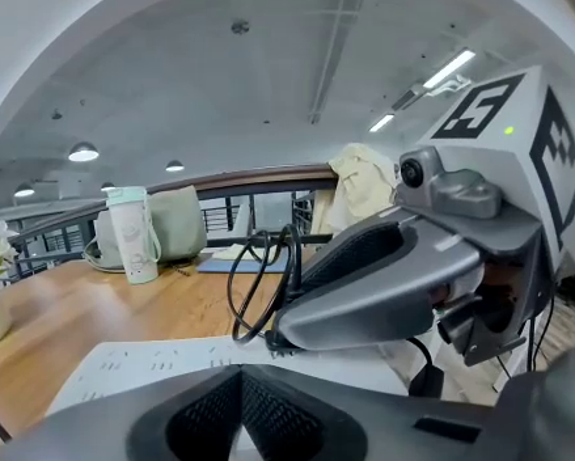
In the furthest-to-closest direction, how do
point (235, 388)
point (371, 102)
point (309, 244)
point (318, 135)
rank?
point (318, 135) > point (371, 102) > point (309, 244) > point (235, 388)

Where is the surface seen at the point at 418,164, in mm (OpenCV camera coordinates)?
(75, -39, 108)

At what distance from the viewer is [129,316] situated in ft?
0.644

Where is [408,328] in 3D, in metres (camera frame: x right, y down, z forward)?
(0.053, 0.039, 0.075)

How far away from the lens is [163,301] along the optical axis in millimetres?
244

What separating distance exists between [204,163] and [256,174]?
5339mm

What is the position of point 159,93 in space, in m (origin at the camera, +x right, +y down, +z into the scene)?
(-2.134, -2.610, 2.844)

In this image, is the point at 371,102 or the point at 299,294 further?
the point at 371,102

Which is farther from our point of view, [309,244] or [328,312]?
[309,244]

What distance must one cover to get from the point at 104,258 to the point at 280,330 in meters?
0.586

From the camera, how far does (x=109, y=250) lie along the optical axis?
397mm

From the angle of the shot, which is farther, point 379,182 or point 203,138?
point 203,138

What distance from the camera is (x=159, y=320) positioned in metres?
0.195

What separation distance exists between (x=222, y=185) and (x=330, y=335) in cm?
63.1

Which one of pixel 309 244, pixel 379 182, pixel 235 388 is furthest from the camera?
pixel 309 244

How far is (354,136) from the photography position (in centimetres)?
546.5

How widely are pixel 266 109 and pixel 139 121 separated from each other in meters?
2.823

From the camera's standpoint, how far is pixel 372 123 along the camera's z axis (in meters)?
5.185

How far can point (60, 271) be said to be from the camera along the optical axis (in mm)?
378

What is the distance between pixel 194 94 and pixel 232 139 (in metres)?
1.744

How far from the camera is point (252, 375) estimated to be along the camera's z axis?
82mm

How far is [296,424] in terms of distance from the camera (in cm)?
5.1

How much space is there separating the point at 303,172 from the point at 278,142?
5.145 m
